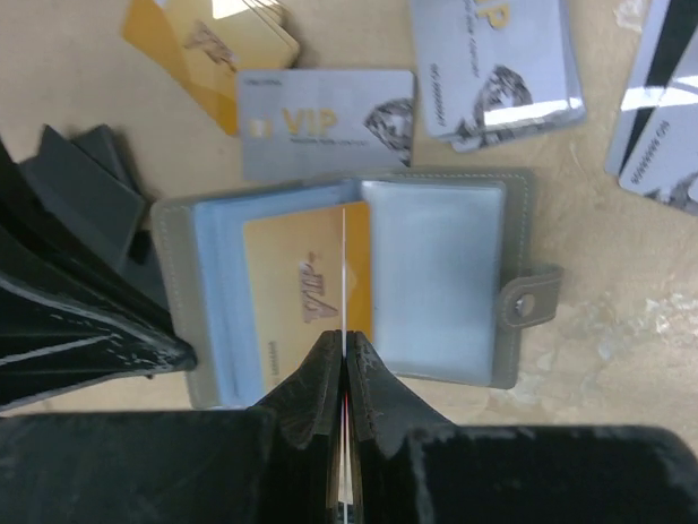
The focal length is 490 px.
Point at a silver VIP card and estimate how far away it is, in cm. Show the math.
Position in the image: (324, 117)
Opposite edges: (240, 126), (412, 123)
Apparent size = sqrt((412 - 240)^2 + (126 - 123)^2) = 172 px
Physical size ≈ 8.5 cm
Distance = focal length * physical size / apparent size = 490 * 8.5 / 172 = 24.2 cm
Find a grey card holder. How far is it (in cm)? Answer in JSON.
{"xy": [464, 292], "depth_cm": 21.2}
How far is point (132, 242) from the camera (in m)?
0.300
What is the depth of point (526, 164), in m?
0.209
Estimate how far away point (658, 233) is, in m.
0.197
